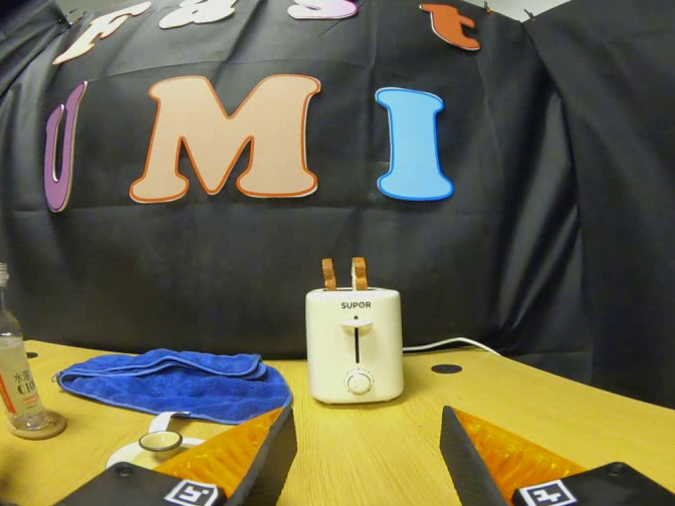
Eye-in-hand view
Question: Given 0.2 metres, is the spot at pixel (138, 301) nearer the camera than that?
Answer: No

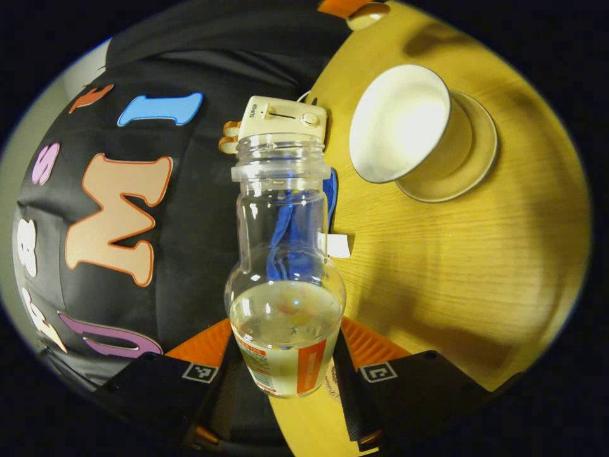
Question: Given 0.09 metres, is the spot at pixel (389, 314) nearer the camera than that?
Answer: No

